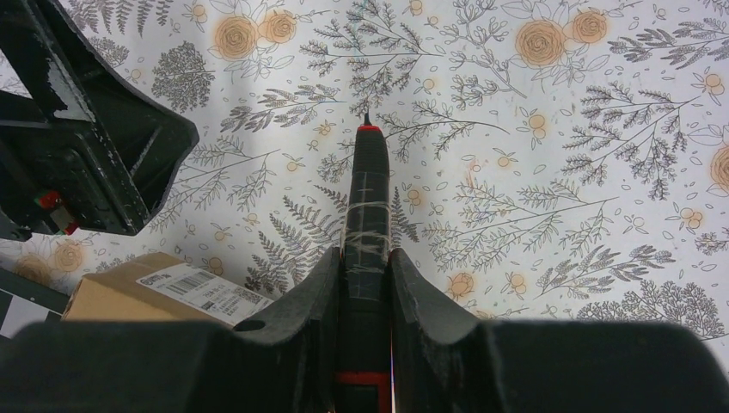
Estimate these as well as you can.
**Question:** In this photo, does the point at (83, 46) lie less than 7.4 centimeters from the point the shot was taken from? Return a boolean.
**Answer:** false

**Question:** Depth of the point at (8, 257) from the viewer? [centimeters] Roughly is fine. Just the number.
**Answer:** 34

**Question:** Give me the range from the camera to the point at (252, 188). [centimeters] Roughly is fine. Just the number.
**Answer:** 32

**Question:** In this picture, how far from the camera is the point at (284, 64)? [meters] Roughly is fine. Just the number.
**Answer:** 0.32

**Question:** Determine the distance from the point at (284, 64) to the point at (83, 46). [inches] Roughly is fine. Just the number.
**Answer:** 8

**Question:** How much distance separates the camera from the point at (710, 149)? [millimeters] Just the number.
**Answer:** 291

